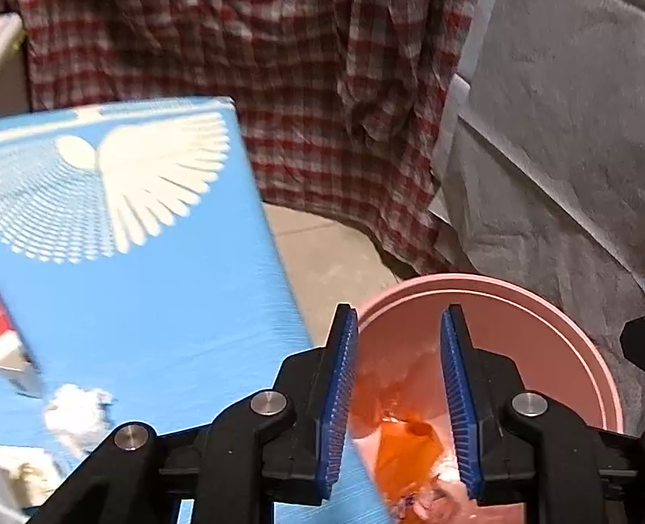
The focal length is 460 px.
20 cm: is pixel [548, 168] farther than that from the camera? Return a boolean. Answer: true
Determine the distance from the blue table at [165, 314] to pixel [549, 74]. Answer: Straight line: 37 cm.
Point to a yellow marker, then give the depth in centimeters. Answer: I don't see the yellow marker anywhere in the frame.
Estimate how far the crumpled white paper at [76, 414] lies from pixel [410, 145] in the physical scene. Answer: Somewhere around 52 cm.
depth of the pink bin at [593, 373] Answer: About 35 cm from the camera.
